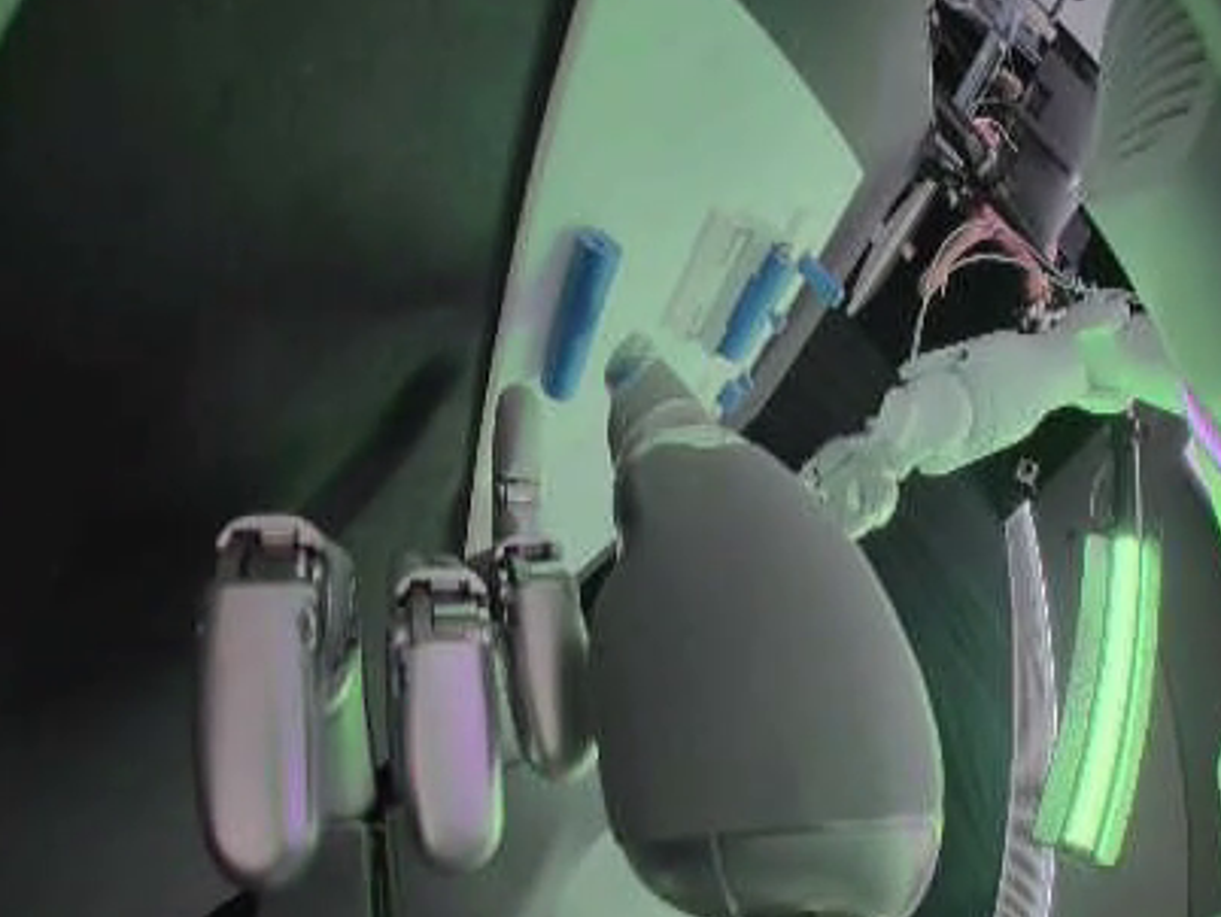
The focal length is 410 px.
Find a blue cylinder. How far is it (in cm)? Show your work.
Location: (754, 305)
Endpoints: (726, 357), (789, 247)
Size in the image = √((789 - 726)² + (357 - 247)²) = 127 px
Actual size ≈ 6.3 cm
Depth = focal length · actual size / size in the image = 410 · 6.3 / 127 = 20.3 cm
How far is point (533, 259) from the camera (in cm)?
11.2
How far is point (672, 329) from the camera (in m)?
0.207
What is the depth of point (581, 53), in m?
0.074
